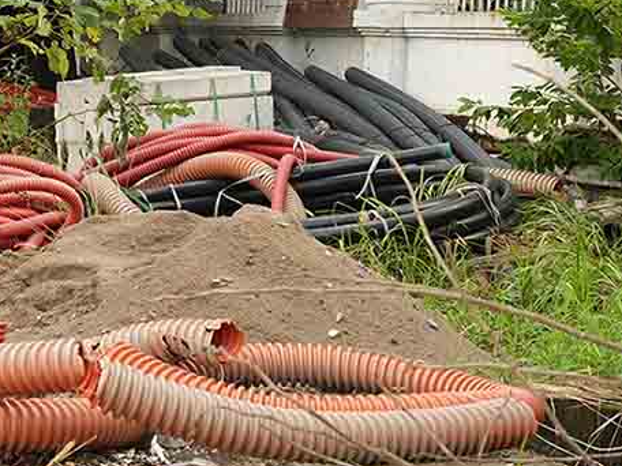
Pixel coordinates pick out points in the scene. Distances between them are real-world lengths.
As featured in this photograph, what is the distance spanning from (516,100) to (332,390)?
5037mm

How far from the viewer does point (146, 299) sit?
632 centimetres

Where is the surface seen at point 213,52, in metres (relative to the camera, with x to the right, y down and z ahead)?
(-0.89, -1.65, 15.51)

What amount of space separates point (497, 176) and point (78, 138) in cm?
273

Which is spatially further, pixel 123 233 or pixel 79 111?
pixel 79 111

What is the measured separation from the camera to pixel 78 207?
885cm

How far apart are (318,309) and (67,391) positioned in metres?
1.57

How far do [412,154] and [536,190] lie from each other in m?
0.78

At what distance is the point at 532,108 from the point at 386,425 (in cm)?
582

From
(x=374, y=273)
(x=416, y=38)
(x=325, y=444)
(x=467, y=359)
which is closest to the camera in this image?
(x=325, y=444)

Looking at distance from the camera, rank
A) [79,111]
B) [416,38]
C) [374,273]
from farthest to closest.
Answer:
[416,38] > [79,111] > [374,273]

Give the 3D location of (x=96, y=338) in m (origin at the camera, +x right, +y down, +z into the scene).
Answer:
(-0.74, 0.36, 5.87)

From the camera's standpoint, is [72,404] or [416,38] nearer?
[72,404]

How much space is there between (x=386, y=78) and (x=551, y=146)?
3.40 metres

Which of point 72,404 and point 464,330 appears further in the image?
point 464,330

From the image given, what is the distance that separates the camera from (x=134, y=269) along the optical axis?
692cm

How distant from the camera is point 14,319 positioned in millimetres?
6823

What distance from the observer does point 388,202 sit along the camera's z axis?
369 inches

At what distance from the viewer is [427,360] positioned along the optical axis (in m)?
6.48

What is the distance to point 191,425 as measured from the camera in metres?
4.97

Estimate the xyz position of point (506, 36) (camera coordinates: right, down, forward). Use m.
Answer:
(1.40, -1.41, 12.20)

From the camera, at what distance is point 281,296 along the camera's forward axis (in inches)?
257

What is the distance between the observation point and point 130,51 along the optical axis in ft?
58.0
